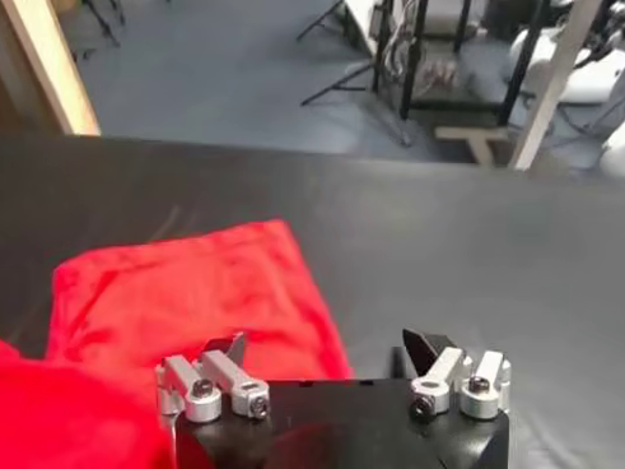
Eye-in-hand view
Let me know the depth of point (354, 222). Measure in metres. That's 0.303 metres.
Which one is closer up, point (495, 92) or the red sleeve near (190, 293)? The red sleeve near (190, 293) is in front.
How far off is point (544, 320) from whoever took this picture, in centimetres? Depth: 24.4 centimetres.
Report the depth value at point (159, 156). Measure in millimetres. Looks like 361 millimetres.
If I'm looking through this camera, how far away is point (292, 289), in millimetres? About 248 millimetres from the camera.
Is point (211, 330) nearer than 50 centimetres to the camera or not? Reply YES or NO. YES
